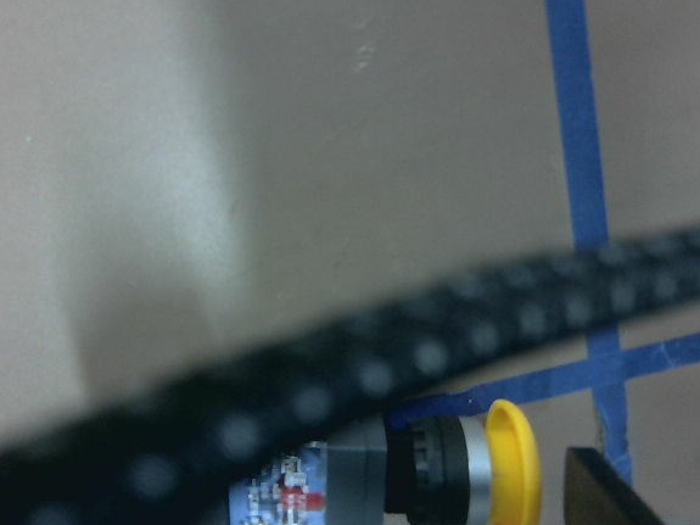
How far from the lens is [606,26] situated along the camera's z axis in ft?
0.477

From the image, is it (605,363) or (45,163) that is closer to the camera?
(45,163)

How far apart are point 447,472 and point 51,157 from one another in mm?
126

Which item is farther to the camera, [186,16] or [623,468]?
[623,468]

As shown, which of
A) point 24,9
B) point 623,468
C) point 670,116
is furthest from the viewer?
point 623,468

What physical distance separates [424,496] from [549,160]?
9.3 cm

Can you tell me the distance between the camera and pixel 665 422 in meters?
0.178

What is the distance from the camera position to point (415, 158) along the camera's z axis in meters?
0.150

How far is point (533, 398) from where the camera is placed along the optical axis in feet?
0.562

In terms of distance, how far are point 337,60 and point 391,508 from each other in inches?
4.45

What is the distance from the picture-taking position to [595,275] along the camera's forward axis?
163 millimetres

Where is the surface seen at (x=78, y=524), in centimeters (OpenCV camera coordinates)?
(-5.9, 5.7, 12.3)

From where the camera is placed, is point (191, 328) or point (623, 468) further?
point (623, 468)

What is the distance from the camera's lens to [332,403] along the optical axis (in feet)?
0.502

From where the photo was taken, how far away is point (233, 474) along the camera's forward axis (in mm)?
135

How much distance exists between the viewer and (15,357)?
154 millimetres

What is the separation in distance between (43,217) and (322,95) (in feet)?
0.258

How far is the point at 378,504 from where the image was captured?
0.132 metres

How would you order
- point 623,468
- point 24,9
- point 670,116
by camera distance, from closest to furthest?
1. point 24,9
2. point 670,116
3. point 623,468

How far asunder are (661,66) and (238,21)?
11.0 cm

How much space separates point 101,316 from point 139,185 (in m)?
0.038

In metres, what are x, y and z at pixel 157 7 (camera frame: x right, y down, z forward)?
(-0.046, -0.061, 0.136)

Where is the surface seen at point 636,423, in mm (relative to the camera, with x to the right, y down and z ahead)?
(89, 50, 177)
